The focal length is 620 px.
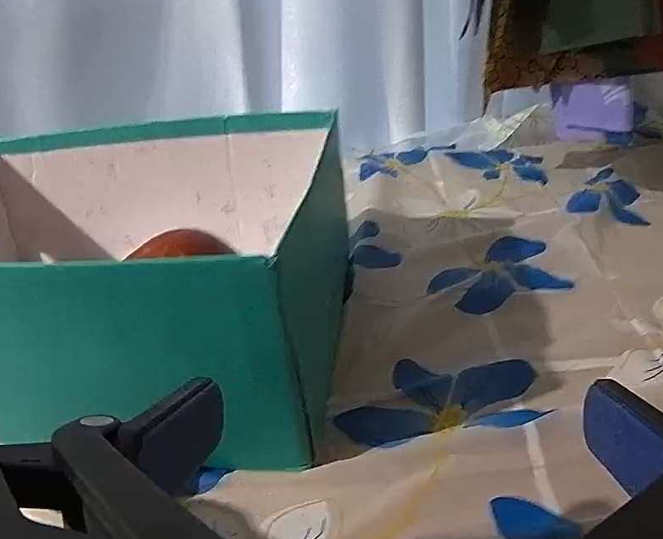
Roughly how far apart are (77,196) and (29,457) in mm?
401

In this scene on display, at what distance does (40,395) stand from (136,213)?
0.21 m

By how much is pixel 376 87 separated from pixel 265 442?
45.3cm

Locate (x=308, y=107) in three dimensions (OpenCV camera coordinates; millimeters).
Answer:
(-25, -165, 628)

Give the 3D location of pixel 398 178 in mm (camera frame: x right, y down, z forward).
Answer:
(61, -83, 568)

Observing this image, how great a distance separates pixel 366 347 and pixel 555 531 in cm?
15.7

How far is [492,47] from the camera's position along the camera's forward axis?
455mm

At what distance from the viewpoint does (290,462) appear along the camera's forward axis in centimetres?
26.8

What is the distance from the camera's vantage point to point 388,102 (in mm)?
636

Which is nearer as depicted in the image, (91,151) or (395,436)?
(395,436)

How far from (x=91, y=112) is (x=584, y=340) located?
0.50m

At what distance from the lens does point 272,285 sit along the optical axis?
8.82 inches

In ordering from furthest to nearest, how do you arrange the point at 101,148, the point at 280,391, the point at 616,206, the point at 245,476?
the point at 616,206 → the point at 101,148 → the point at 245,476 → the point at 280,391

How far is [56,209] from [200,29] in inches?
9.38

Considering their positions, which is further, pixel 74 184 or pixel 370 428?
pixel 74 184

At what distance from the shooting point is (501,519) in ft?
0.77

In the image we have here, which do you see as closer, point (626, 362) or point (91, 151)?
point (626, 362)

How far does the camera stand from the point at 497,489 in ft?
0.81

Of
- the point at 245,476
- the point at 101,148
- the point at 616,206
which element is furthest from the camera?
the point at 616,206

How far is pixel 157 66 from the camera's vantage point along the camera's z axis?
0.59 meters

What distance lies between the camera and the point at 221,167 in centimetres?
42.4

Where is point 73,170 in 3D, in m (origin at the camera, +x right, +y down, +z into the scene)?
(-0.194, -0.071, 0.436)

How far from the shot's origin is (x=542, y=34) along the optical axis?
0.42 metres
